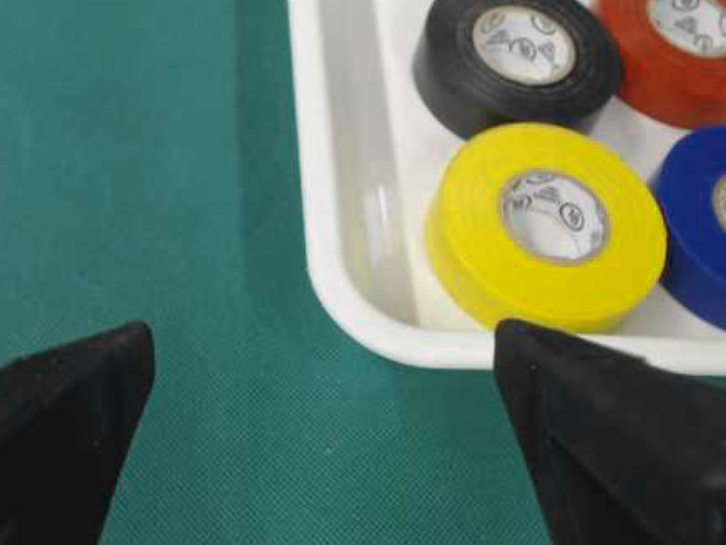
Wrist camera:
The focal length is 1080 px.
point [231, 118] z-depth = 36.0 cm
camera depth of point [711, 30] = 41.6 cm
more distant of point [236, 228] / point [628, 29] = point [628, 29]
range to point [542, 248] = 35.5 cm
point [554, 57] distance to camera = 39.2 cm
